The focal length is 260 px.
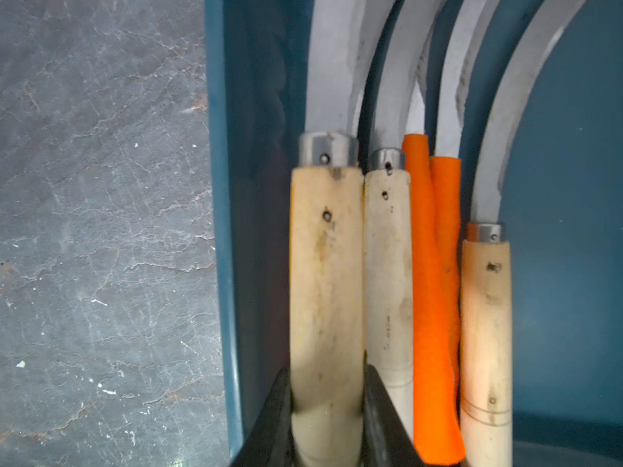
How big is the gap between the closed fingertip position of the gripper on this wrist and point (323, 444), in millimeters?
30

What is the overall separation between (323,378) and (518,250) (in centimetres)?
12.6

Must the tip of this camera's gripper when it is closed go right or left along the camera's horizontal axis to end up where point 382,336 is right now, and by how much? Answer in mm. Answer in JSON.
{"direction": "right", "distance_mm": 23}

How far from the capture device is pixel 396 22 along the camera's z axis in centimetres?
11.4

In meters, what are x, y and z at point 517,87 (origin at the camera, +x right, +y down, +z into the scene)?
(0.095, -0.063, 0.114)

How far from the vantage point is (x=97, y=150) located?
0.20 m

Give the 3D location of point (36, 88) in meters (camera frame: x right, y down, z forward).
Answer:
(-0.206, -0.101, 0.209)

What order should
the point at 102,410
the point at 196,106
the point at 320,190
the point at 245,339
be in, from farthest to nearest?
the point at 102,410, the point at 196,106, the point at 245,339, the point at 320,190

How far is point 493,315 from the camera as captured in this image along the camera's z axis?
0.12 meters

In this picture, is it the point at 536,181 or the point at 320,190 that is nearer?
the point at 320,190

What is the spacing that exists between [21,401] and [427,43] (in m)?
0.42

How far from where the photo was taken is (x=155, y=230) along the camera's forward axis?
198 mm

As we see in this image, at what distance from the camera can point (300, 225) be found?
0.07 metres

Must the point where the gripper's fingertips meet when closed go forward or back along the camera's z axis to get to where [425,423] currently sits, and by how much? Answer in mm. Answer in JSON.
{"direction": "forward", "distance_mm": 20}

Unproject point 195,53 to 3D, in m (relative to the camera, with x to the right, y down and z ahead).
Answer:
(-0.074, -0.108, 0.172)

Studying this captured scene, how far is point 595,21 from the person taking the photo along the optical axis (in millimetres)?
112

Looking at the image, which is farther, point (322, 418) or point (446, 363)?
point (446, 363)

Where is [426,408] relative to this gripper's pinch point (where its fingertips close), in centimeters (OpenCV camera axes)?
(4.5, 2.3, 2.0)

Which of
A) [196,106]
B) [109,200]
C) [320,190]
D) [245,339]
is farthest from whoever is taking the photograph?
[109,200]

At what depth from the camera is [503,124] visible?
117mm

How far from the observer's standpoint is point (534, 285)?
0.13m

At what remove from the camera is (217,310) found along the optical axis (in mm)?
193

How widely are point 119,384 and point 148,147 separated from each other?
183 mm

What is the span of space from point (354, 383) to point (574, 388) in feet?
0.50

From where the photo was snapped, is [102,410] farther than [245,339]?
Yes

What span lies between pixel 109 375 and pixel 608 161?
0.36 metres

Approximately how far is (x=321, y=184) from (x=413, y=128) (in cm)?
8.2
